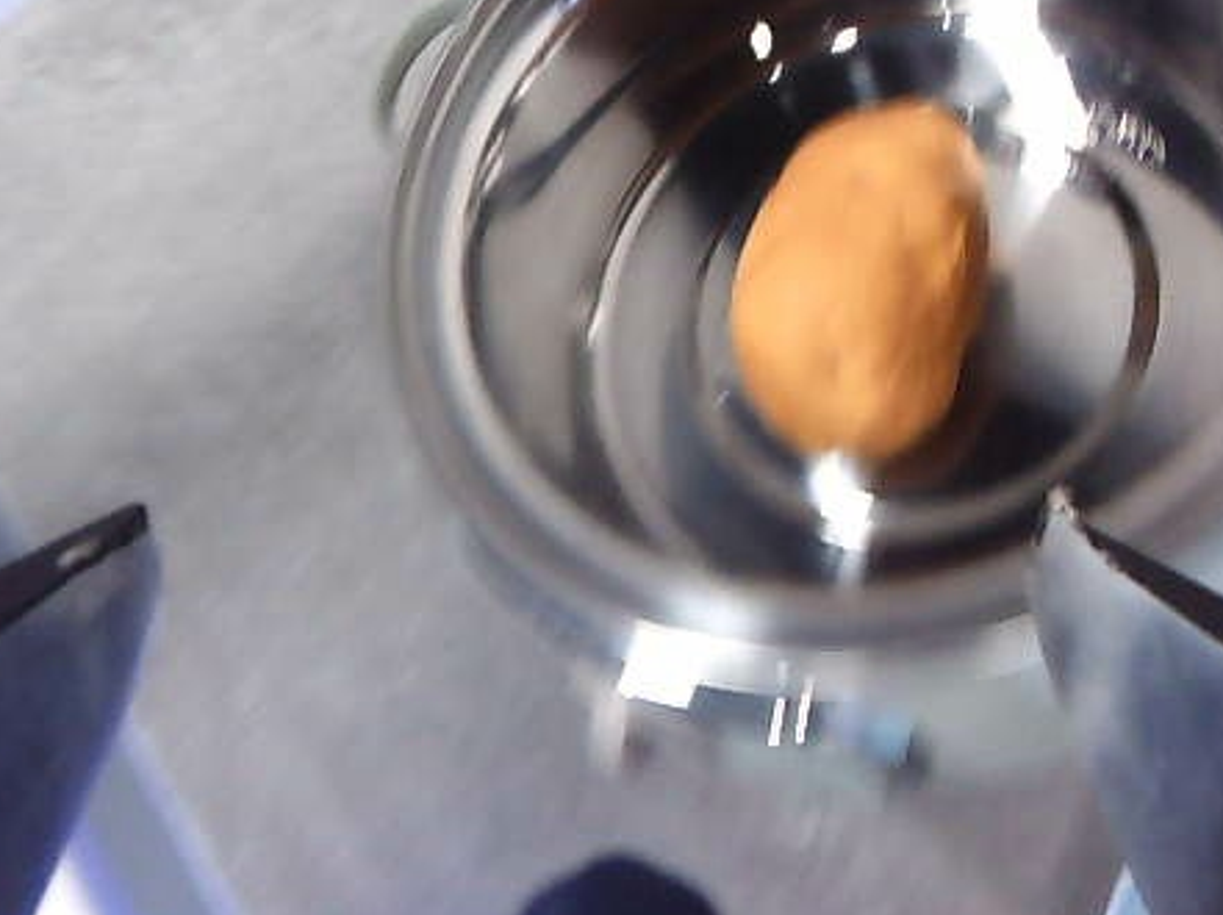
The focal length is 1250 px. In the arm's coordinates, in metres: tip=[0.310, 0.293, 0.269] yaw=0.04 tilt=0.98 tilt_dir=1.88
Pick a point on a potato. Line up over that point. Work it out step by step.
Potato: at (858, 289)
Where the gripper would land: (933, 870)
Offset right in the image ≈ 0.014 m, ignoring height (the point only appears left of the landing spot because of the viewpoint)
Offset up in the image ≈ 0.113 m
Image right, in the arm's axes = (cos(yaw), sin(yaw)) = (cos(0.04), sin(0.04)) = (0.999, 0.040)
Image up, in the arm's axes = (-sin(yaw), cos(yaw)) = (-0.040, 0.999)
Move = offset right × image right + offset up × image up = 0.014 × (0.999, 0.040) + 0.113 × (-0.040, 0.999) = (0.009, 0.113) m
Target = tip + move = (0.310, 0.293) + (0.009, 0.113) = (0.319, 0.406) m
Length of the move = √(0.009² + 0.113²) = 0.113 m
Lined up before the move (within 0.02 m)? 0.113 ≥ 0.02, so no
